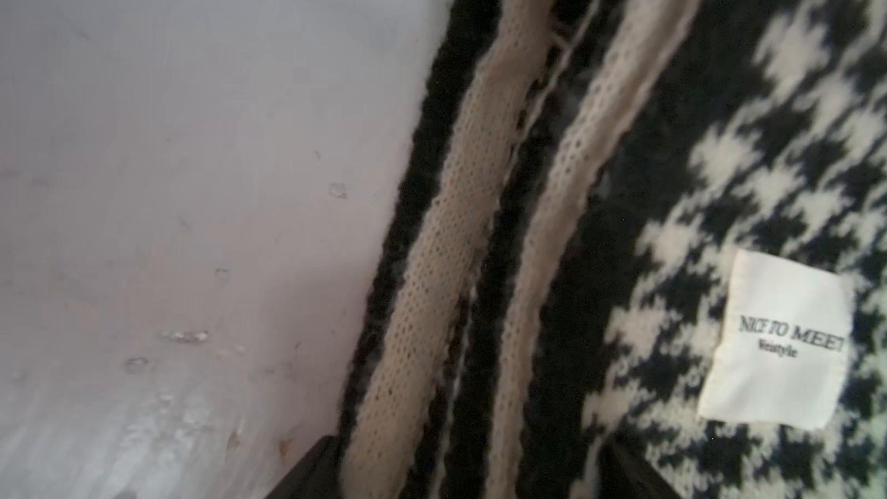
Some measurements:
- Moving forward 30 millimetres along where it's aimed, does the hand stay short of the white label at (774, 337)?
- no
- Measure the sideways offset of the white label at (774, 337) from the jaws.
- Around 0.079 metres right.
